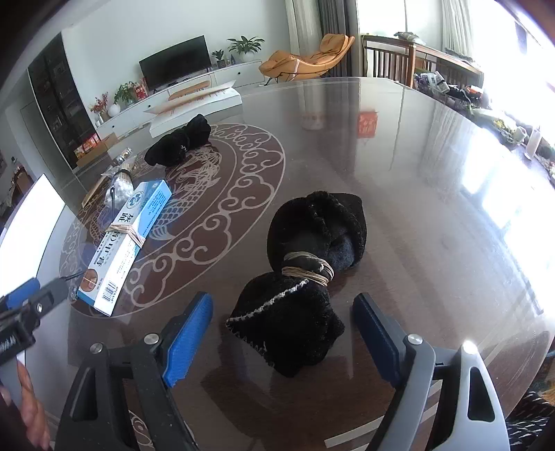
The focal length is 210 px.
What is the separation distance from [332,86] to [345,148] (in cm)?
32.4

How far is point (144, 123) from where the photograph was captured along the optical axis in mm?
2038

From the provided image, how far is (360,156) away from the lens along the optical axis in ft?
0.701

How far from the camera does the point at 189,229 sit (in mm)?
177

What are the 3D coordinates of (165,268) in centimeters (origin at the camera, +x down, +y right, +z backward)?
(2.3, -9.4, -15.6)

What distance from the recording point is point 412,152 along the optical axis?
0.214m

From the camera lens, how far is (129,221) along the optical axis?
164 millimetres

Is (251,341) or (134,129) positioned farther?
(134,129)

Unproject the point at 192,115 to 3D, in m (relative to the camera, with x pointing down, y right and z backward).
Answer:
(-0.257, -0.183, -0.361)

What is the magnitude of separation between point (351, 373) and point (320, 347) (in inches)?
1.38

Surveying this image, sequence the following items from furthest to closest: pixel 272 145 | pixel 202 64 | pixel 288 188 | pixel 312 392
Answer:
pixel 202 64
pixel 272 145
pixel 288 188
pixel 312 392

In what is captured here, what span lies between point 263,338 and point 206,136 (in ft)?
0.906

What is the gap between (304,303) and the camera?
0.090m

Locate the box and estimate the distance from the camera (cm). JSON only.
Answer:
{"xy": [128, 239], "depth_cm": 15.6}

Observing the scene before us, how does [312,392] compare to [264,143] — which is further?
[264,143]

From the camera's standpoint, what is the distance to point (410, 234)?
14.6cm

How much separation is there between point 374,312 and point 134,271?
18.9 cm

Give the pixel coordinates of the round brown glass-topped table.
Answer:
(399, 167)

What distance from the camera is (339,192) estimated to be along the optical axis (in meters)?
0.182
